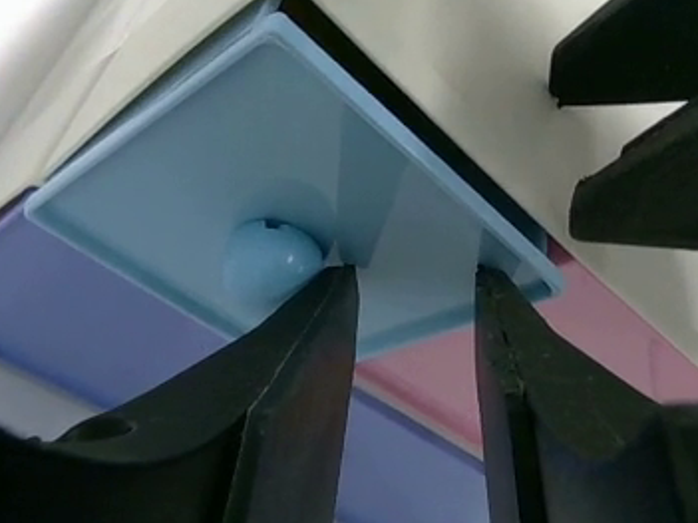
As for the light blue drawer at (197, 181) and point (104, 82), the farther away is point (104, 82).
Of point (221, 58) and the round knob at (273, 253), the one farther from the camera is the round knob at (273, 253).
The camera is separated from point (583, 404) by 81 millimeters.
Going straight from the round knob at (273, 253) to the light blue drawer at (197, 181) covers 18 millimeters.
Point (512, 30) is at a depth of 159 millimeters.
Point (645, 362) lies at a distance from point (390, 275) of about 68 millimeters.
In this image, the depth of point (645, 362) is roughly 175 millimeters.
